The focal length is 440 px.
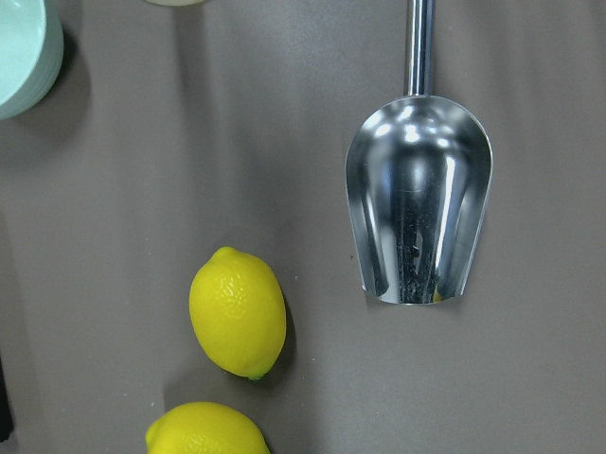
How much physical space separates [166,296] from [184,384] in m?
0.071

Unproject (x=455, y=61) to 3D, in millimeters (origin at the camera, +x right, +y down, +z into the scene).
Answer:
(116, -125, 333)

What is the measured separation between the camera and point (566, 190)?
321 millimetres

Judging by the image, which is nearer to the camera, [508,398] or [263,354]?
[263,354]

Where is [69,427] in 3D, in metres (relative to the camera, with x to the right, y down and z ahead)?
(-0.193, 0.166, 0.359)

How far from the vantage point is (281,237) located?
344 millimetres

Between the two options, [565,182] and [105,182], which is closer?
[565,182]

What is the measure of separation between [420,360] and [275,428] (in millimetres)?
124

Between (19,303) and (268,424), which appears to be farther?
(19,303)

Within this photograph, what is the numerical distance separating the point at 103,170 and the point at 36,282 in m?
0.110

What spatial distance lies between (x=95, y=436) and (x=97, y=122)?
259mm

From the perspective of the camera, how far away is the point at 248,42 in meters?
0.353

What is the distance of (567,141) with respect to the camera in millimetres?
322

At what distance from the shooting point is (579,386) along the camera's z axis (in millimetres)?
316

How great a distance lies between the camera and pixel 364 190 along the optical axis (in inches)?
12.00

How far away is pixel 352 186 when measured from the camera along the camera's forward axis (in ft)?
1.007

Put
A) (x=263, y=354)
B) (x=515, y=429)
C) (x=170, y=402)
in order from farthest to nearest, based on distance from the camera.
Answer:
(x=170, y=402) → (x=515, y=429) → (x=263, y=354)

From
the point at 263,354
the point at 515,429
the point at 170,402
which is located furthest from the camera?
the point at 170,402

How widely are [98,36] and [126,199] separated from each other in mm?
141

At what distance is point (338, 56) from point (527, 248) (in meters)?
0.205

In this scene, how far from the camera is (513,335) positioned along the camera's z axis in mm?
323

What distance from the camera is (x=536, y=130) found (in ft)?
1.066

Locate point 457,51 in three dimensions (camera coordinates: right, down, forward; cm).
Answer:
(11.7, -13.3, 33.3)
